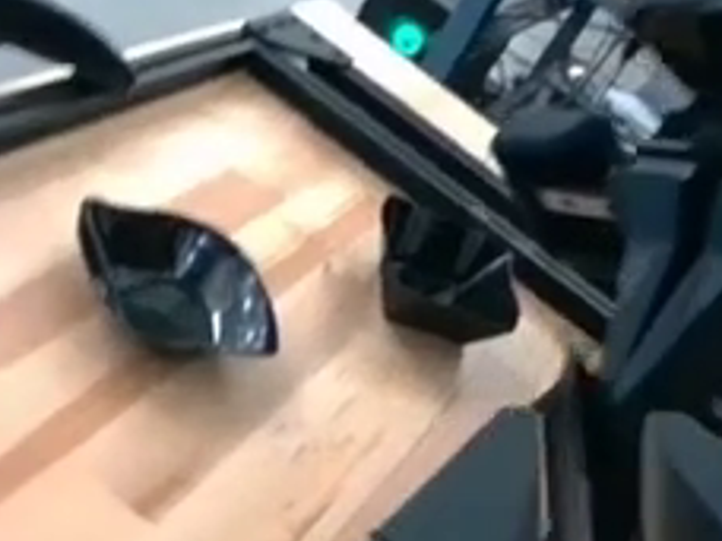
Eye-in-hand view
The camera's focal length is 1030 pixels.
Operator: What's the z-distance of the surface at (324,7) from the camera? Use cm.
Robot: Its depth is about 84.2 cm.
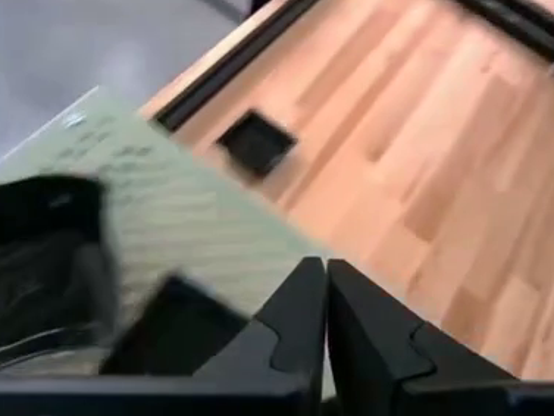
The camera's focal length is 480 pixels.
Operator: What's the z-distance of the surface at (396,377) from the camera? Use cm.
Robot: Its depth is about 6.2 cm.
